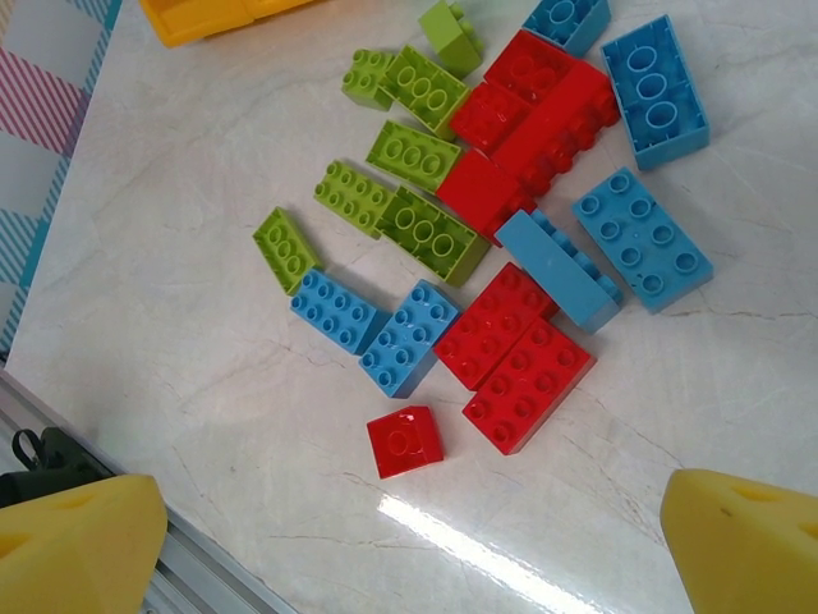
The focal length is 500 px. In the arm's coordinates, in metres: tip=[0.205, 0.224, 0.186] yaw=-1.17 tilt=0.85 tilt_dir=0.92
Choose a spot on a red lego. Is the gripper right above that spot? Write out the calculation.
Red lego: pixel (513, 301)
Where the gripper would land: (591, 458)
Offset right in the picture ≈ -0.027 m
Offset up in the picture ≈ 0.078 m
Picture right, in the arm's axes = (cos(yaw), sin(yaw)) = (cos(-1.17), sin(-1.17)) = (0.390, -0.921)
Picture up, in the arm's axes = (-sin(yaw), cos(yaw)) = (0.921, 0.390)
Move = offset right × picture right + offset up × picture up = -0.027 × (0.390, -0.921) + 0.078 × (0.921, 0.390) = (0.061, 0.055) m
Target = tip + move = (0.205, 0.224) + (0.061, 0.055) = (0.266, 0.279) m
Length of the move = √(0.061² + 0.055²) = 0.082 m
Lined up (within 0.02 m)? 0.082 ≥ 0.02, so no
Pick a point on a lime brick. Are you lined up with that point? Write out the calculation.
Lime brick: pixel (290, 256)
Where the gripper would land: (591, 458)
Offset right in the picture ≈ -0.189 m
Offset up in the picture ≈ 0.136 m
Picture right, in the arm's axes = (cos(yaw), sin(yaw)) = (cos(-1.17), sin(-1.17)) = (0.390, -0.921)
Picture up, in the arm's axes = (-sin(yaw), cos(yaw)) = (0.921, 0.390)
Move = offset right × picture right + offset up × picture up = -0.189 × (0.390, -0.921) + 0.136 × (0.921, 0.390) = (0.052, 0.227) m
Target = tip + move = (0.205, 0.224) + (0.052, 0.227) = (0.257, 0.451) m
Length of the move = √(0.052² + 0.227²) = 0.233 m
Lined up (within 0.02 m)? 0.233 ≥ 0.02, so no
